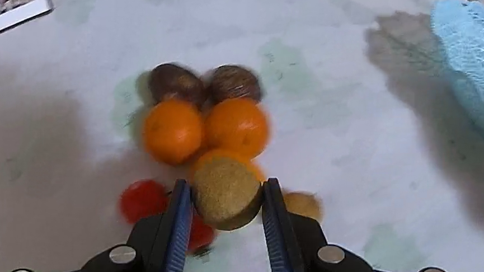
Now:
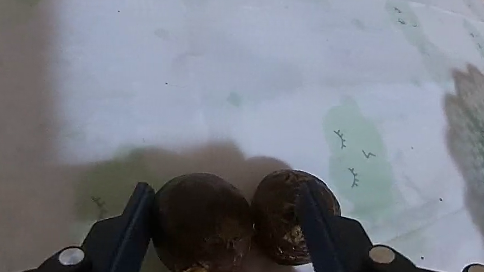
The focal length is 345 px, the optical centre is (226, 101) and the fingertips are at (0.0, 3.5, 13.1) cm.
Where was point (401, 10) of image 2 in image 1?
out of view
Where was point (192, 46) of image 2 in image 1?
[175, 25]
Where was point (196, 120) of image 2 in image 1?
[178, 55]
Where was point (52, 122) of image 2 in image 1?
[99, 71]
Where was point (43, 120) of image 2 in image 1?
[94, 71]
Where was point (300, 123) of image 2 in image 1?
[241, 50]
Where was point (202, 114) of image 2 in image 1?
[182, 52]
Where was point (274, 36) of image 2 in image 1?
[226, 15]
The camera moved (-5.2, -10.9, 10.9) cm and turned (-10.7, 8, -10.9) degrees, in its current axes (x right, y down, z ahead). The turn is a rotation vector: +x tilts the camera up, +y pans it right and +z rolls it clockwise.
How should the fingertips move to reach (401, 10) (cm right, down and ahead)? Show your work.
In image 1: out of view, so can't triangulate
Estimated depth ≈ 27.5 cm
Right of the camera ≈ 15.8 cm
Down from the camera ≈ -8.2 cm
From the fingertips = (right, down, depth) − fingertips = (15.8, -8.2, 27.5) − (0.0, 3.5, 13.1) = (15.8, -11.7, 14.4) cm
Would the fingertips close on that exact spot? no
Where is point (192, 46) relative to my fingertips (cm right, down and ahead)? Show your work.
In image 1: (175, 25)
Lens distortion: small
Without the rotation = (175, 25) rotated by (10.7, -8, 10.9) degrees = (143, -64)
Parallax in y = -64 − 46 = -110 px
Pixels from centre = -64 − 101 = -165 px
Depth = (focal length × move down − pixels from centre × move ahead) / parallax = (345 × (-10.9) − (-165) × 10.9) / (-110) = (-3760.5 − (-1798.5)) / (-110) = -1962 / (-110) = 17.8 cm
Right of the camera = (x − centre x) × depth / focal length = (192 − 226) × 17.8 / 345 = -1.8 cm
Down from the camera = (y − centre y) × depth / focal length = (46 − 101) × 17.8 / 345 = -2.8 cm
From the fingertips = (right, down, depth) − fingertips = (-1.8, -2.8, 17.8) − (0.0, 3.5, 13.1) = (-1.8, -6.3, 4.7) cm
Would the fingertips close on that exact spot? no
